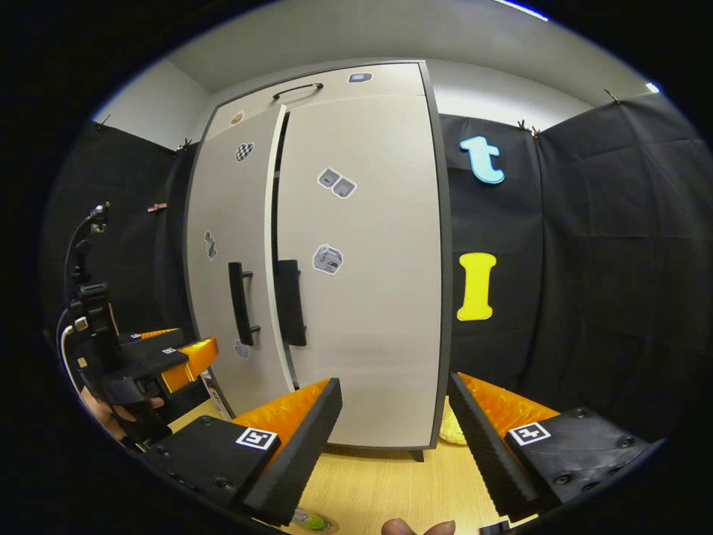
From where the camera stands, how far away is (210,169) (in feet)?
1.241

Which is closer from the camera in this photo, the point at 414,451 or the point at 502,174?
the point at 414,451

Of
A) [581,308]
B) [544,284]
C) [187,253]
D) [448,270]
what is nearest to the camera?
[448,270]

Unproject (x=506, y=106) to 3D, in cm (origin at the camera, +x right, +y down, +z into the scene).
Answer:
(83.5, -111.3, 88.7)

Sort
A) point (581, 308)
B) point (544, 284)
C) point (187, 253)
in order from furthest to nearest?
point (544, 284) → point (581, 308) → point (187, 253)

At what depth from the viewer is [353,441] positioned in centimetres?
38.6

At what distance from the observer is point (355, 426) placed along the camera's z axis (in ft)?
1.234

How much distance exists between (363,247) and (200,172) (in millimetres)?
405

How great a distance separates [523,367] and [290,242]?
127.1 centimetres

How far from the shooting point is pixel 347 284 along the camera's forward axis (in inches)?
13.64

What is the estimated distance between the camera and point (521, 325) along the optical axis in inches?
35.55

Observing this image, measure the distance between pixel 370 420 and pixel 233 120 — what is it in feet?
2.639

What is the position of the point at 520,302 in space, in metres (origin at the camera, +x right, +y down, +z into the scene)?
(0.748, 0.180, 0.899)

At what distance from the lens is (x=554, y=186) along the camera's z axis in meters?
0.764

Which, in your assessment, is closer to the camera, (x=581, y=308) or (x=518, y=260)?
(x=581, y=308)

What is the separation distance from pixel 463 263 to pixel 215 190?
0.916m

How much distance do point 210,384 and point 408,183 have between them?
0.725 meters

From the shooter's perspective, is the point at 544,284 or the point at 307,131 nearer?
the point at 307,131

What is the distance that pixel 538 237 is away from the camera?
86.7 cm

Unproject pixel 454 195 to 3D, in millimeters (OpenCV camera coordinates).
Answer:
(410, -356, 912)

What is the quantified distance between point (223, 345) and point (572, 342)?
1198mm

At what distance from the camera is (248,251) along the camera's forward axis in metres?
0.346

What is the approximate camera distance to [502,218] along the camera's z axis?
2.924 feet
